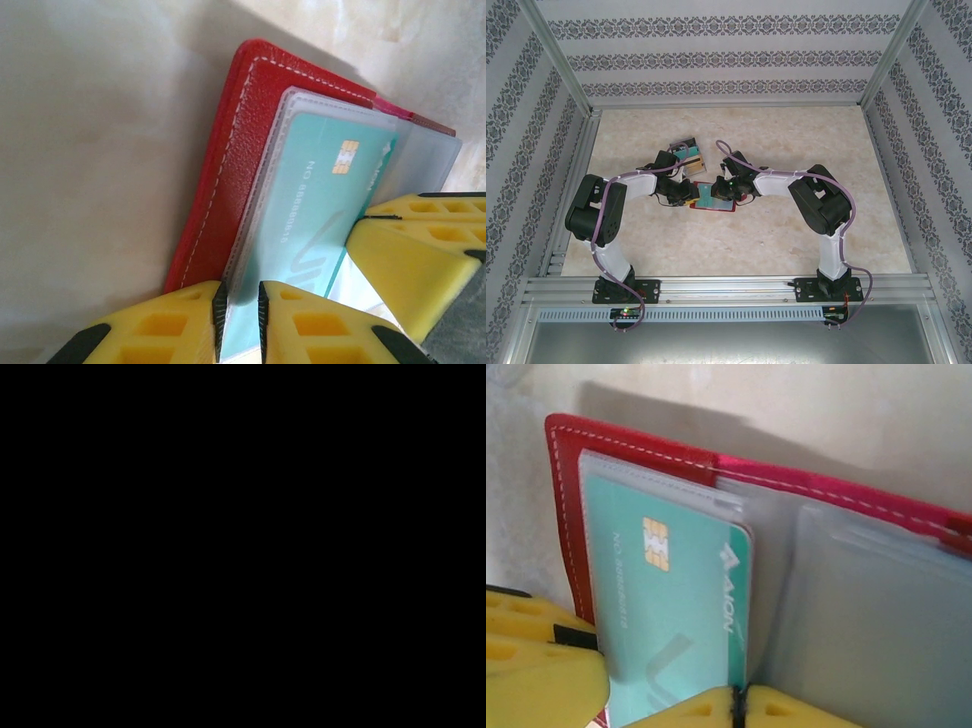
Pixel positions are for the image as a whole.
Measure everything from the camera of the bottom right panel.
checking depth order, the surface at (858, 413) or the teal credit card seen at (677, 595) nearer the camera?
Closer: the surface at (858, 413)
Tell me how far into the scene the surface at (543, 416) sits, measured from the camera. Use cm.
Approximately 14.0 cm.
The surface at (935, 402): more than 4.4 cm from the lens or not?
Yes
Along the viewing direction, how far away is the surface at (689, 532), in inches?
It's about 3.4 in away.
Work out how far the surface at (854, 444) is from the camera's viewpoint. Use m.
Around 0.074 m.
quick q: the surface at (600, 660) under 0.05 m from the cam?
No
